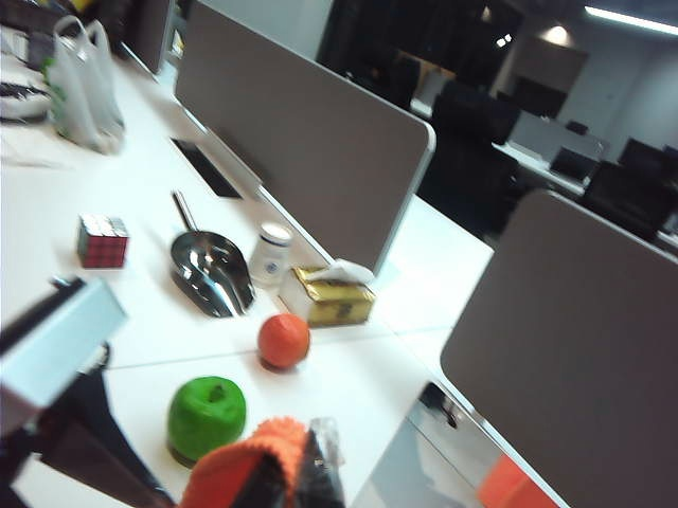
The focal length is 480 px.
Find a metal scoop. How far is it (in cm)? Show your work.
Location: (210, 272)
Opposite edges: (177, 284), (224, 237)
Size in the image = sqrt((224 - 177)^2 + (284 - 237)^2) = 66 px
True size ≈ 11.0 cm
Distance = focal length * true size / size in the image = 480 * 11.0 / 66 = 80.0 cm
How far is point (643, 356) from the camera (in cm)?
54.1
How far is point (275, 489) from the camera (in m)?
0.083
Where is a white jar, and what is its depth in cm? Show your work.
Location: (269, 261)
Opposite edges: (261, 285), (281, 225)
Size in the image = sqrt((281 - 261)^2 + (285 - 225)^2) = 63 px
True size ≈ 11.1 cm
Distance = focal length * true size / size in the image = 480 * 11.1 / 63 = 84.6 cm
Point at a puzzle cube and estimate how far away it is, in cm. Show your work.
Location: (102, 237)
Opposite edges: (100, 267), (105, 216)
Size in the image = sqrt((105 - 100)^2 + (267 - 216)^2) = 51 px
True size ≈ 7.9 cm
Distance = focal length * true size / size in the image = 480 * 7.9 / 51 = 74.4 cm
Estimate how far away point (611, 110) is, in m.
4.779
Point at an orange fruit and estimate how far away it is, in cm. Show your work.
Location: (283, 333)
Opposite edges: (283, 313), (283, 367)
Size in the image = 367 - 313 = 54 px
True size ≈ 7.2 cm
Distance = focal length * true size / size in the image = 480 * 7.2 / 54 = 64.0 cm
